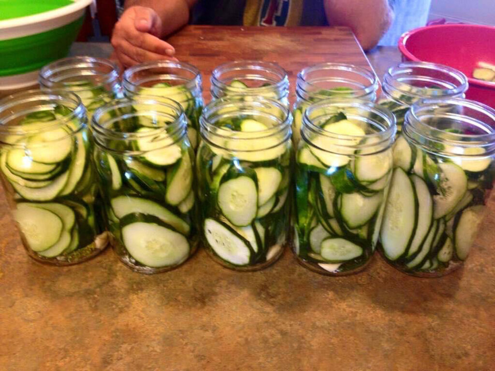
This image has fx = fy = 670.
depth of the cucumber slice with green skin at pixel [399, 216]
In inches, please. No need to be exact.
Estimated at 26 inches.

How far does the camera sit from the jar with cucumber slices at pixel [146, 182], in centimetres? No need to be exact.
Depth: 62 centimetres.

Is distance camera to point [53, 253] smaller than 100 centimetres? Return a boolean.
true

